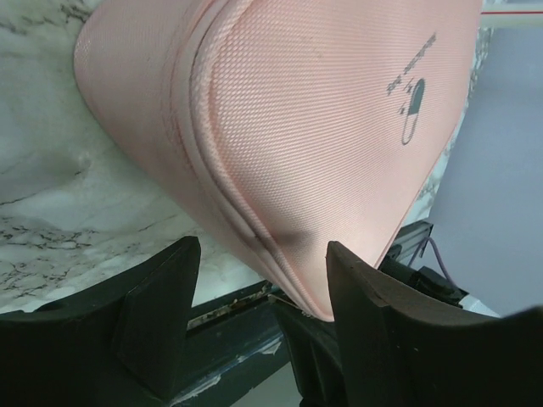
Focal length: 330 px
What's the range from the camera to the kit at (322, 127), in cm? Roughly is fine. I'd estimate 13 cm.
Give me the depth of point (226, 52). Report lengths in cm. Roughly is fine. Approximately 9 cm.
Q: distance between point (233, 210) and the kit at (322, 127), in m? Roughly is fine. I get 0.05 m.
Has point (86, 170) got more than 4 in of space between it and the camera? Yes.
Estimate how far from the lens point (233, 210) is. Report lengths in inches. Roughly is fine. About 5 in.
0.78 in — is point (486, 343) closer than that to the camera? No.
